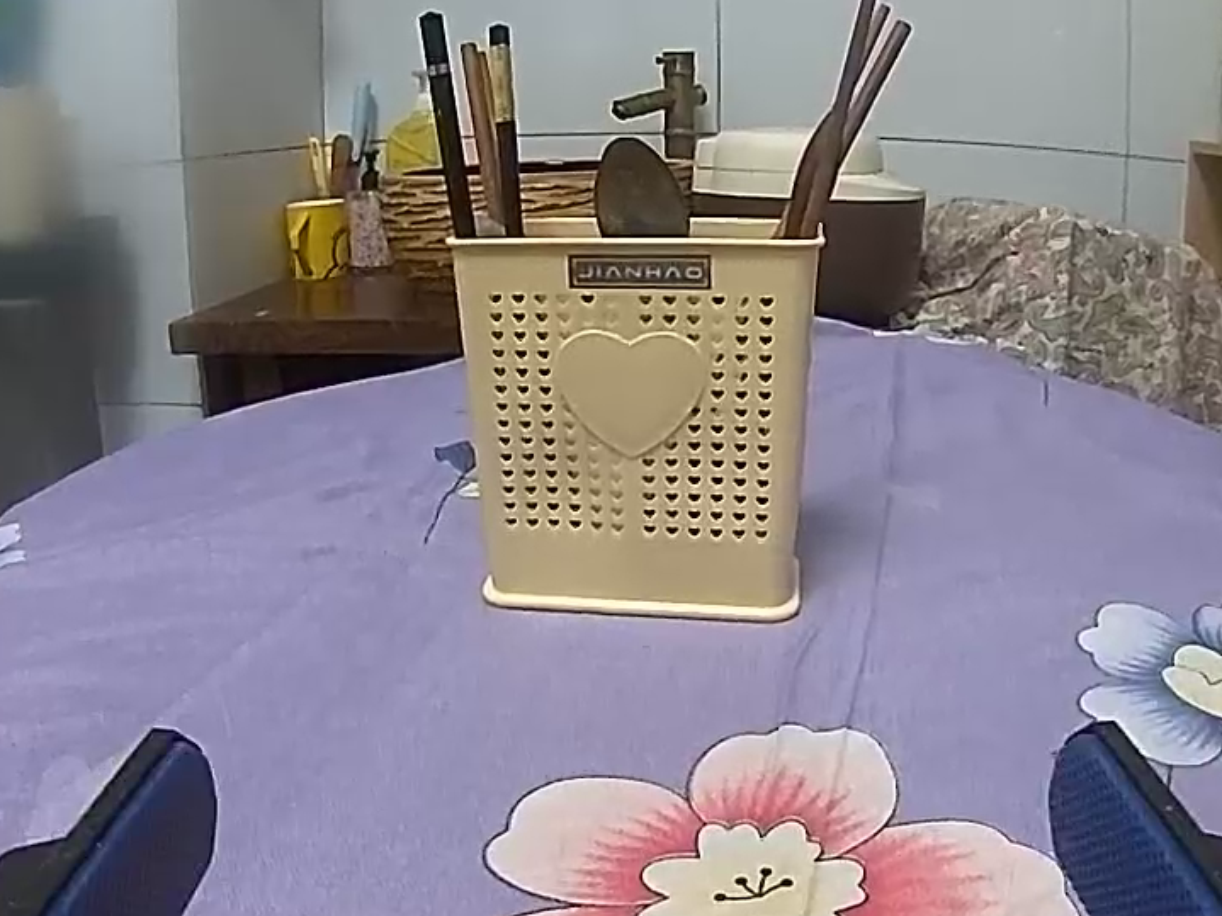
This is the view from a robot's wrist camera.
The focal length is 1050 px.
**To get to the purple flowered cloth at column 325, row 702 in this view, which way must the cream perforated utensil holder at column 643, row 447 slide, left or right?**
left

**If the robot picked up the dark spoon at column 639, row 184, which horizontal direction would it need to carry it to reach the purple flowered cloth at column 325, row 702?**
left

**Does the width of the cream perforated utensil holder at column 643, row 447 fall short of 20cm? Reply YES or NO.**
YES

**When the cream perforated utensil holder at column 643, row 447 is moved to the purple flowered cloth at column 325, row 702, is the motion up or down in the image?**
down

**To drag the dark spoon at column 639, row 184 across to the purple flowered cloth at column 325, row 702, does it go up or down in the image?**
down

